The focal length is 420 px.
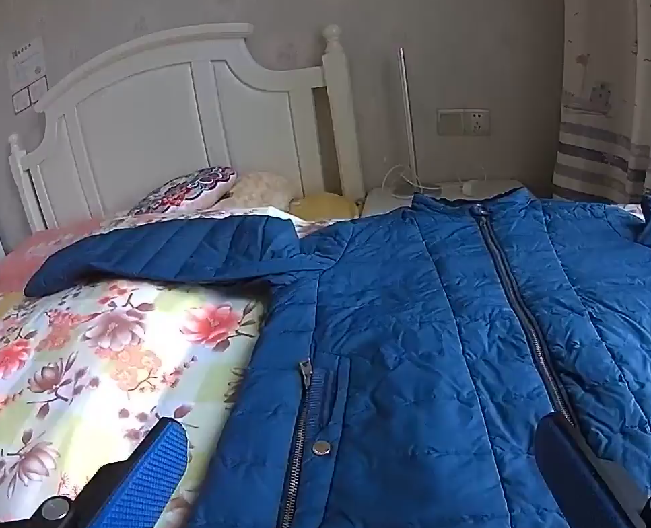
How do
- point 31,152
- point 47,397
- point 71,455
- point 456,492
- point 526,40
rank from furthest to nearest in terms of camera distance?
point 31,152 → point 526,40 → point 47,397 → point 71,455 → point 456,492

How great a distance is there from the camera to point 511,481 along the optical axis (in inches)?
7.24

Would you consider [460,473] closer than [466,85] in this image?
Yes

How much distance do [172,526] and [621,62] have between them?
1.193 meters

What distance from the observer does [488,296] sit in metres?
0.360

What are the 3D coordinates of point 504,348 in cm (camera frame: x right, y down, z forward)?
(13.4, 6.2, 28.9)

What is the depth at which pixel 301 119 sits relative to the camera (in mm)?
1285

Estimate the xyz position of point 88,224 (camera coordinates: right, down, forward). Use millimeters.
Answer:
(-915, -173, 1428)

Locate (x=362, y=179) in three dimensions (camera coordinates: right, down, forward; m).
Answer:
(0.117, -0.277, 1.340)

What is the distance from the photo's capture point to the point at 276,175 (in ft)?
4.361

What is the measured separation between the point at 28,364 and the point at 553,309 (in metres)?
0.541

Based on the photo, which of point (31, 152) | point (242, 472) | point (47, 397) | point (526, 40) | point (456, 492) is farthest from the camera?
point (31, 152)

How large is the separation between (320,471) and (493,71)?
4.232ft

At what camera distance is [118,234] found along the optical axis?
0.593 meters

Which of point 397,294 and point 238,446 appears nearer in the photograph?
point 238,446

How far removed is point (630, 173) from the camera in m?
0.745

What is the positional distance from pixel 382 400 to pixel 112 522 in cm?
21.5

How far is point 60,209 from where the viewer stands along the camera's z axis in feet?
5.066

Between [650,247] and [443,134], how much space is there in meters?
0.964

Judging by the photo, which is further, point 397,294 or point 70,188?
point 70,188

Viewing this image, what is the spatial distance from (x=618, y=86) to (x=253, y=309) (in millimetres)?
995

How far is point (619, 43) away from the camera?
0.735 meters

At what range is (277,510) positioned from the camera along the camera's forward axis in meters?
0.201
